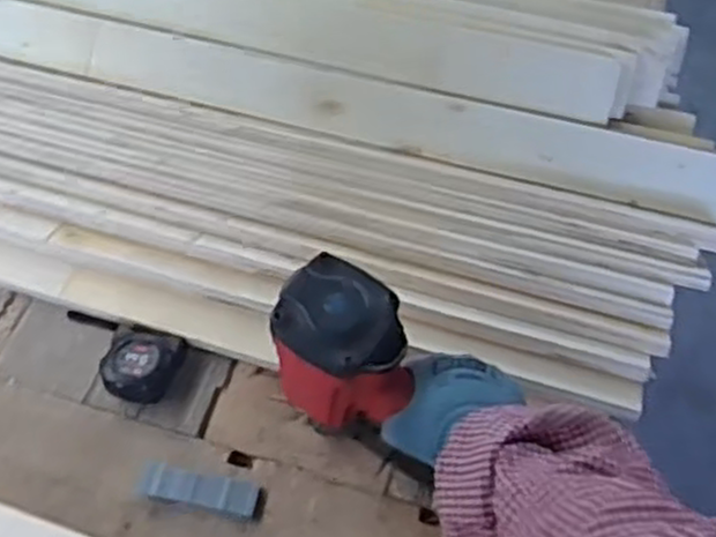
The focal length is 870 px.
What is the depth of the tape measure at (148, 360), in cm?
82.0
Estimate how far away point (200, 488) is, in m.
0.759
